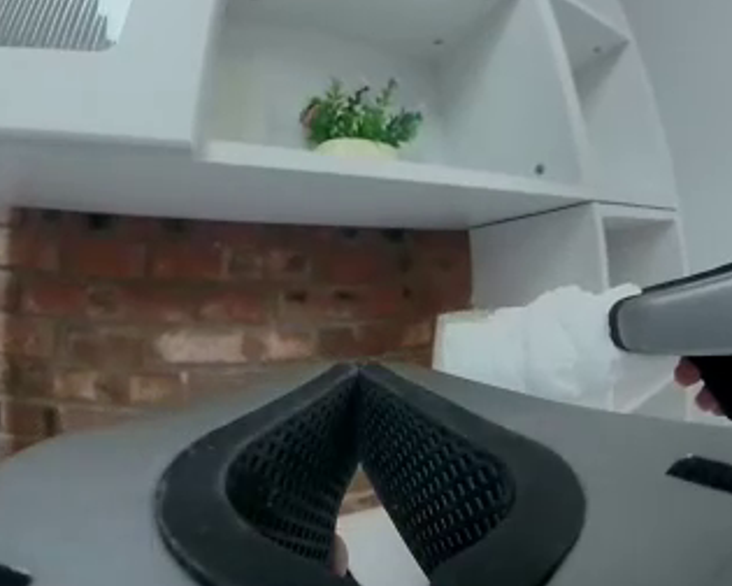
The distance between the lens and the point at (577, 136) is 34.6 centimeters.
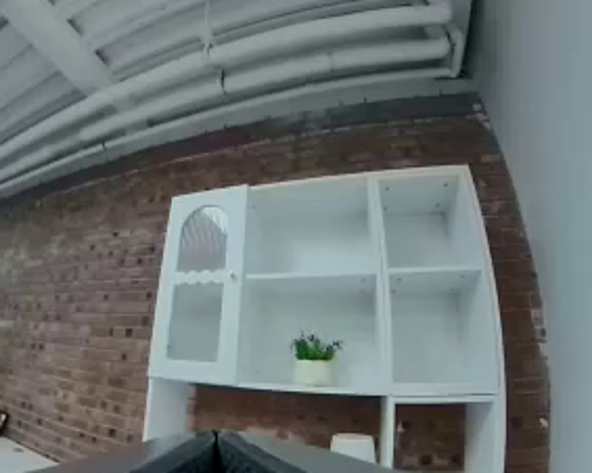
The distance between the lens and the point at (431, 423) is 93.6 centimeters.
